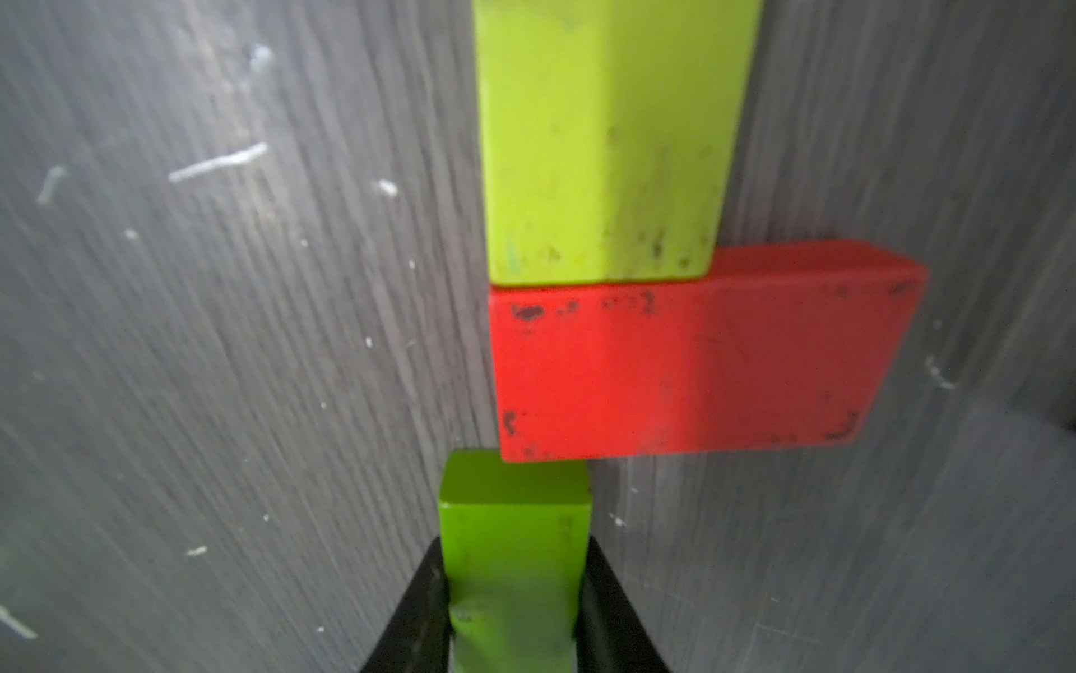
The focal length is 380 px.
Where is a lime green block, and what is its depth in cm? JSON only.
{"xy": [513, 508], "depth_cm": 7.1}
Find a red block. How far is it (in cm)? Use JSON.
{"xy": [741, 358], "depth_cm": 5.9}
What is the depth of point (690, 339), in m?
0.06
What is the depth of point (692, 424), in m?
0.06
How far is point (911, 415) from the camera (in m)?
0.08
